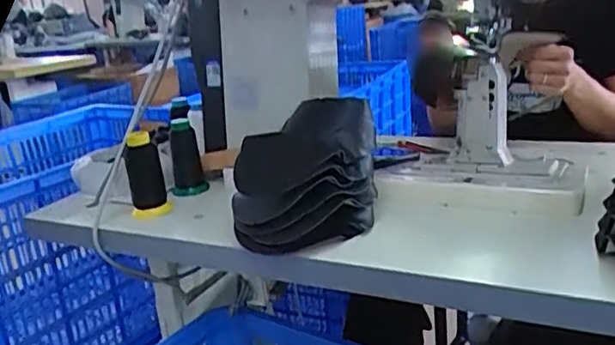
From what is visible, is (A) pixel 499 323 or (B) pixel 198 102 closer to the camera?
(B) pixel 198 102

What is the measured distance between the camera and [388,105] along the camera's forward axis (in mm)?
1934

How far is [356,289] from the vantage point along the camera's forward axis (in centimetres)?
69.2

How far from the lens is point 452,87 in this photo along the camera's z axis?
1.007m

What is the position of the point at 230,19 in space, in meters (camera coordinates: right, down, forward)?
(-0.137, -0.272, 1.061)

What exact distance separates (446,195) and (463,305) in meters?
0.217

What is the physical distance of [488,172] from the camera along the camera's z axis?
2.792 ft

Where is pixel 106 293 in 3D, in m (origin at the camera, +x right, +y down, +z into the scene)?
(-0.407, 0.246, 1.212)

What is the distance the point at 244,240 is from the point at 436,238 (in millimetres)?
275

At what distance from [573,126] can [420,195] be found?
2.072 ft

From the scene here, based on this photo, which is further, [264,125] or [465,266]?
[264,125]

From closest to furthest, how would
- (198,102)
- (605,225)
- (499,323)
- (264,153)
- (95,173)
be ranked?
(605,225)
(264,153)
(95,173)
(198,102)
(499,323)

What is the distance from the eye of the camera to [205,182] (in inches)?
39.66

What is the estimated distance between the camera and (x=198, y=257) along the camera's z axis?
792 millimetres

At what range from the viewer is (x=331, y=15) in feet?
3.560

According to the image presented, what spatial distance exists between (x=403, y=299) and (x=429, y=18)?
0.453 metres

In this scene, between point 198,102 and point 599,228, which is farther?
point 198,102

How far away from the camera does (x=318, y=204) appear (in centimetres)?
78.1

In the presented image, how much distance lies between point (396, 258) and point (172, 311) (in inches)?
17.25

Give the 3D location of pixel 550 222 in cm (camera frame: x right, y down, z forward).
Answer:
(31.7, 6.6, 78.0)

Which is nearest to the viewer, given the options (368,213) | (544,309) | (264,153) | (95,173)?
(544,309)

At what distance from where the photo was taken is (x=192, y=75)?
3.743ft

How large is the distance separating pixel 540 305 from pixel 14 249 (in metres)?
0.872
